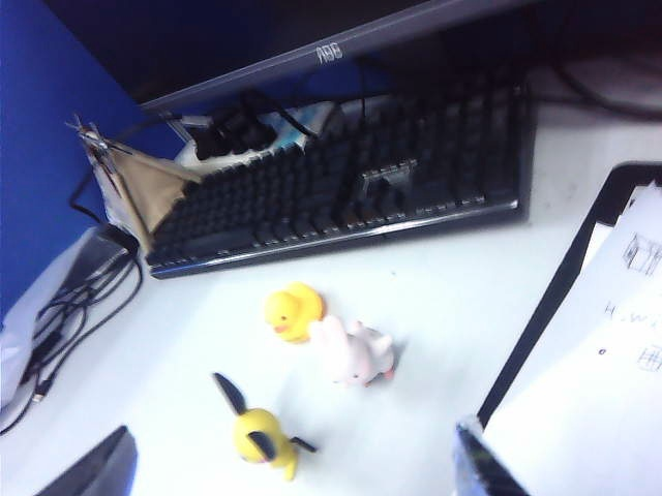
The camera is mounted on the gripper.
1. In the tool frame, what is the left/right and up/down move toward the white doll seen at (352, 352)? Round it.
Move 1 cm right and 11 cm down.
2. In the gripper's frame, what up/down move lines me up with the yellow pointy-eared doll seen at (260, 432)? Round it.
Move the gripper 14 cm down.
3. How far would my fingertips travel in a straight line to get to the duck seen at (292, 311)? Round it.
That's about 26 cm.
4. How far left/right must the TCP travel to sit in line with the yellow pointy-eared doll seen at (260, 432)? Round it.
Roughly 4 cm left.
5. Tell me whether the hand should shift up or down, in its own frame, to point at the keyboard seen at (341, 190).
Move the gripper down.
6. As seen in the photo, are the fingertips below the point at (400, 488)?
No.
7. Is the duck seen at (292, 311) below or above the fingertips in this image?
The duck seen at (292, 311) appears above the fingertips in the image.
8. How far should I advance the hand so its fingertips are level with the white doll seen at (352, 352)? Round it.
About 13 cm, forward only.
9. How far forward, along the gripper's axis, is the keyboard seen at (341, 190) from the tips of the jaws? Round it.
Still 31 cm.
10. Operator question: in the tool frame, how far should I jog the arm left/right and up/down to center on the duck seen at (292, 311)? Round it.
Move 3 cm left and 14 cm down.
